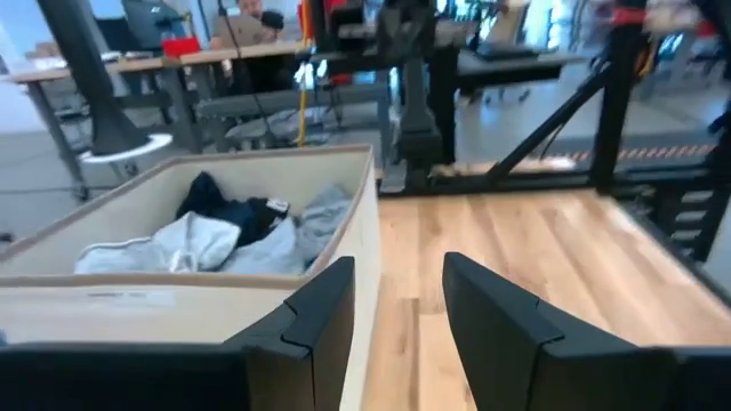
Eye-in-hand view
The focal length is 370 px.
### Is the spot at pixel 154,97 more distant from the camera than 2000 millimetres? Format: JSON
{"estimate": true}

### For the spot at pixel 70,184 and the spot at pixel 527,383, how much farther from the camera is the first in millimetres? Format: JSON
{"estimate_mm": 3201}

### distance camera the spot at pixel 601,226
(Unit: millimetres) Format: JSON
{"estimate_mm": 598}

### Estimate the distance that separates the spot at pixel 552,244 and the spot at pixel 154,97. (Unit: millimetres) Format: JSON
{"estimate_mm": 3401}

